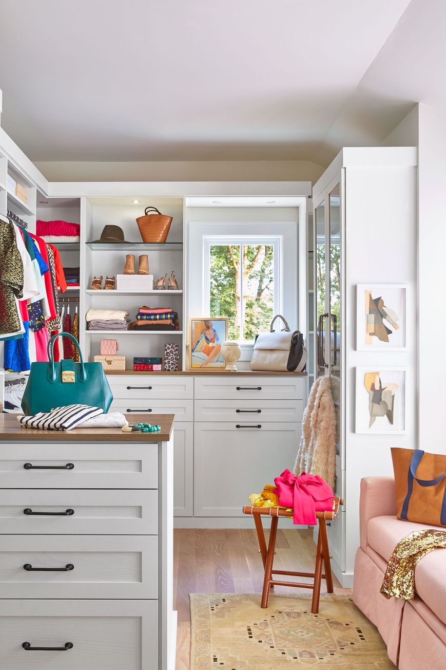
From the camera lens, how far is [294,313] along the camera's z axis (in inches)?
178

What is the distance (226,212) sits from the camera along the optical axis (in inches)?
179

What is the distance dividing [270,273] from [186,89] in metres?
1.70

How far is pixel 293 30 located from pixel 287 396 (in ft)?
7.62

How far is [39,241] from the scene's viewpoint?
3493mm

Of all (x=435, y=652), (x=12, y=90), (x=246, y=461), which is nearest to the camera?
(x=435, y=652)

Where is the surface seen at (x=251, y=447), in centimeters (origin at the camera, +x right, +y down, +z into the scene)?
(20, 77, 408)

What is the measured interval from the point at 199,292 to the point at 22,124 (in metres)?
1.70

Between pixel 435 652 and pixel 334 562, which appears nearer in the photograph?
pixel 435 652

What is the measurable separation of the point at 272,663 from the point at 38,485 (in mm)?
1158

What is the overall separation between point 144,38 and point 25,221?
5.37ft

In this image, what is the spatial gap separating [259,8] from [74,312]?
8.61ft

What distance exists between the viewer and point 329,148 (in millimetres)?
4113

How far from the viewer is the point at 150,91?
3239mm

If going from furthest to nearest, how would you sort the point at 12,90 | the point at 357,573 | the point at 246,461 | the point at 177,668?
the point at 246,461 > the point at 12,90 > the point at 357,573 > the point at 177,668

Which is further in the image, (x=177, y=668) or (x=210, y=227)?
(x=210, y=227)

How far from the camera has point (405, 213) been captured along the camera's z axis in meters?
3.10

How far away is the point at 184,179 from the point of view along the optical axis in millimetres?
4575

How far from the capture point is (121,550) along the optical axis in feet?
6.25

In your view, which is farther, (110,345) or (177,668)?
(110,345)

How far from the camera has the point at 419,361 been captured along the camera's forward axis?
3.06 m

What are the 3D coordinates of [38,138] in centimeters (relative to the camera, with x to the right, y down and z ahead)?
(-125, -133, 401)

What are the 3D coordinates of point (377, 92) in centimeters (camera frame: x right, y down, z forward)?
(81, -127, 312)
